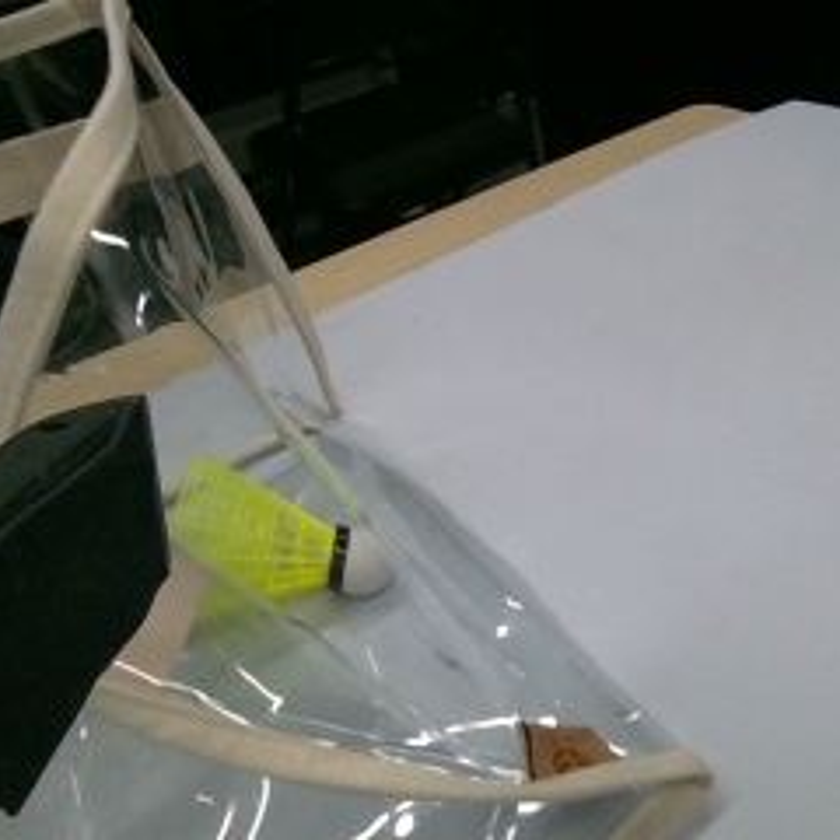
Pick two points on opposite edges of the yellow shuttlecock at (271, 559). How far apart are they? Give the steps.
Actual size ~ 3.6 cm
Edges: (256, 592), (296, 507)
Size in pixels = sqrt((296 - 256)**2 + (592 - 507)**2) = 94 px
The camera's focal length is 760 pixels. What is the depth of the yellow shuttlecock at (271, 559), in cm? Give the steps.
Depth = focal length * actual size / size in pixels = 760 * 3.6 / 94 = 29.1 cm
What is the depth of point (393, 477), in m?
0.34
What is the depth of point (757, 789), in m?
0.23
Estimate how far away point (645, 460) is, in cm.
34.0
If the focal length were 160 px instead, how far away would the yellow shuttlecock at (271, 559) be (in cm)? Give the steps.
Depth = focal length * actual size / size in pixels = 160 * 3.6 / 94 = 6.1 cm
